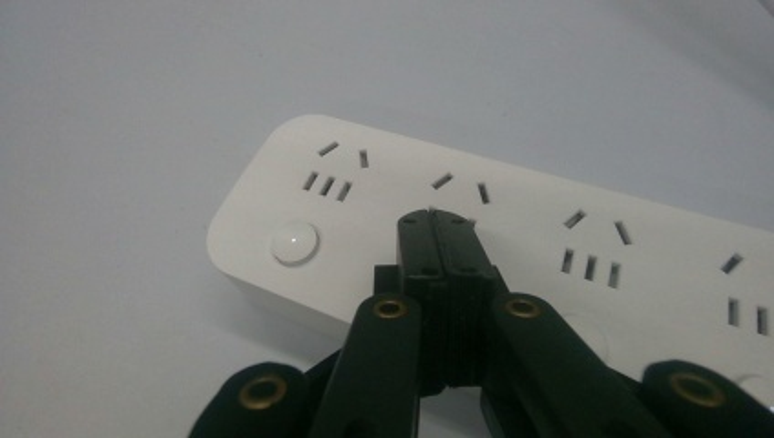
Prompt: will need to grip the round button located at (x=294, y=239), how wide is it
Use inches.
Response: 0.6 in

